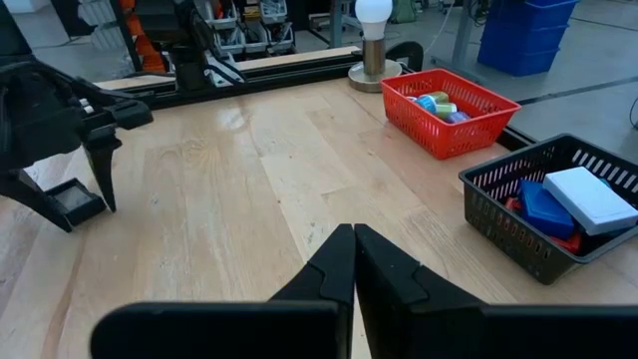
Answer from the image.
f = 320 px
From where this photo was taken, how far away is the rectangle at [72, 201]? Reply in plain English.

The range from the camera to the rectangle at [72, 201] is 12.9 in.

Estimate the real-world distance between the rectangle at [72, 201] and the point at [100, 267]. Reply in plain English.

The distance of the rectangle at [72, 201] from the point at [100, 267] is about 3.7 in.

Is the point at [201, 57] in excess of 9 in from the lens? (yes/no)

yes

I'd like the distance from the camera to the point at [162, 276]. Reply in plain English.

Seen from the camera, the point at [162, 276] lies at a depth of 10.8 in.

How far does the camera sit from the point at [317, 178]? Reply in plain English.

The distance from the camera to the point at [317, 178] is 14.8 in.

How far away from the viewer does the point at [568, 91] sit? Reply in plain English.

The range from the camera to the point at [568, 91] is 98.8 in.

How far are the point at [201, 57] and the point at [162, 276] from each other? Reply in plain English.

Going straight from the point at [201, 57] to the point at [162, 276] covers 15.5 in.

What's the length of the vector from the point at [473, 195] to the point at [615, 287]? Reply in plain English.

The point at [473, 195] and the point at [615, 287] sit about 4.9 in from each other.

